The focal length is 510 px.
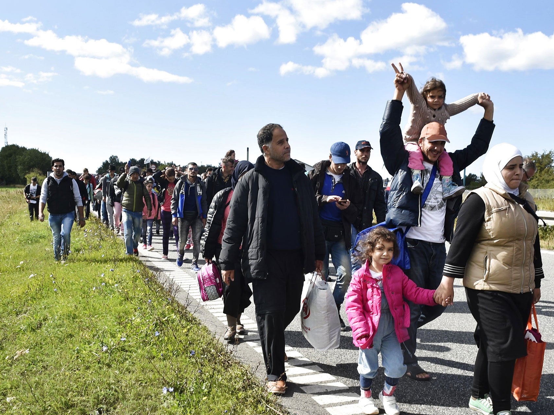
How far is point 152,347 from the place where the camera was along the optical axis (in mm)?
5045

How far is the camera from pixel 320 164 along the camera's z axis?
6401 millimetres

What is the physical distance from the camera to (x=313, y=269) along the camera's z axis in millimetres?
4441

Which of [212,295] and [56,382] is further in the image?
[212,295]

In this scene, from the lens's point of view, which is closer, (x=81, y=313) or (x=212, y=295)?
(x=212, y=295)

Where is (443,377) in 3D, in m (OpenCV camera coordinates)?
(1.51, 1.55, 4.57)

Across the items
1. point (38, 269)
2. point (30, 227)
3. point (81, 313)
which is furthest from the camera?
point (30, 227)

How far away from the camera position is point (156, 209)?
1396 centimetres

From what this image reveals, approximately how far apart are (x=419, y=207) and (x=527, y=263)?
0.99m

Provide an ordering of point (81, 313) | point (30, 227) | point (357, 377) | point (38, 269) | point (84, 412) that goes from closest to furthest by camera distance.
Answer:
point (84, 412) < point (357, 377) < point (81, 313) < point (38, 269) < point (30, 227)

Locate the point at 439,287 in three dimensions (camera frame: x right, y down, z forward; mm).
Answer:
(1188, 587, 3703)

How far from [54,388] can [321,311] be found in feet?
7.57

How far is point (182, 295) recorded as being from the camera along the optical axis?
8.18 m

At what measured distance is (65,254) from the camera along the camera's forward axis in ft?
34.6

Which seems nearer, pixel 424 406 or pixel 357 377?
pixel 424 406

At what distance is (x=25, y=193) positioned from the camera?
72.4 ft

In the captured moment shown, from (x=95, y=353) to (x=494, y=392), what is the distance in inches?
139

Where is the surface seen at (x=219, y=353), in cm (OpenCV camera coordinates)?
(-56, 143, 491)

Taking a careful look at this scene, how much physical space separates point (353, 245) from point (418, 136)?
8.39 ft

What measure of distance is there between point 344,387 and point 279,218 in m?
1.57

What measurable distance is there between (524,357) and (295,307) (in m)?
1.87

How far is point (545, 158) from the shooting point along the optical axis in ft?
201

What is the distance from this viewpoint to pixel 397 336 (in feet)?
12.6
